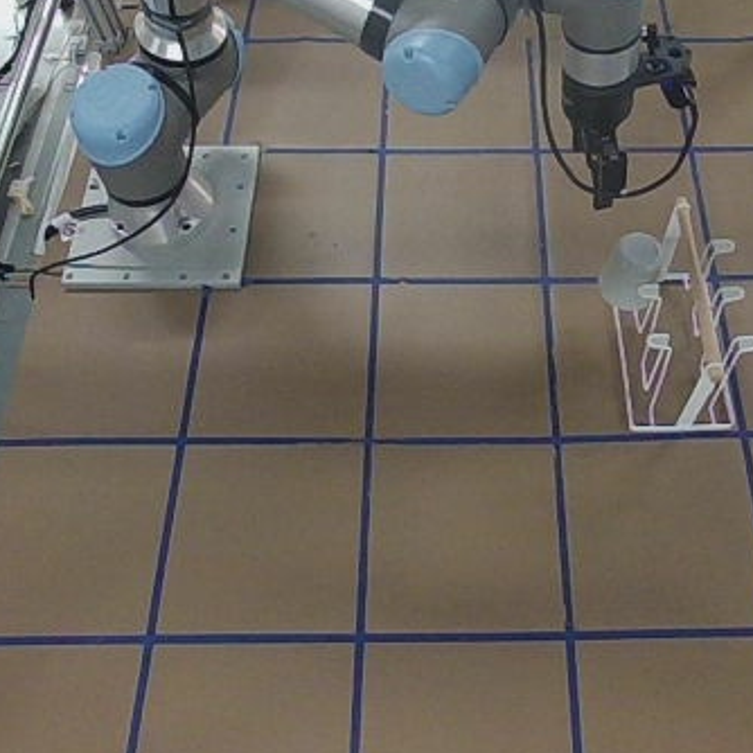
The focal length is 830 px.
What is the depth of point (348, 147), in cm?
130.2
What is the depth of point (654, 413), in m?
1.067
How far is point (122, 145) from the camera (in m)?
1.025
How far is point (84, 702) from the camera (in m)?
0.913
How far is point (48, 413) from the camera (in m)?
1.084
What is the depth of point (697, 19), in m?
1.440
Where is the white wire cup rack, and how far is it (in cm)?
(677, 357), 111.6 cm
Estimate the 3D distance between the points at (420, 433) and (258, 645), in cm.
31.1
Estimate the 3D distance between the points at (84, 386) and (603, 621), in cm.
72.2
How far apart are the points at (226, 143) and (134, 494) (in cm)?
56.0
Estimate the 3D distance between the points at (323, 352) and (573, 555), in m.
0.419
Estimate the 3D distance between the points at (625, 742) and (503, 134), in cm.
86.2
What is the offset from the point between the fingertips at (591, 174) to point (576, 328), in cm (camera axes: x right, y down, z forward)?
0.6, 18.1, 16.8
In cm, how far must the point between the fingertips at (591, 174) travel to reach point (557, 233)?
24.8
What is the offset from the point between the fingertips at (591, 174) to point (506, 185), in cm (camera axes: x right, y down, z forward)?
-8.3, -3.3, 28.7
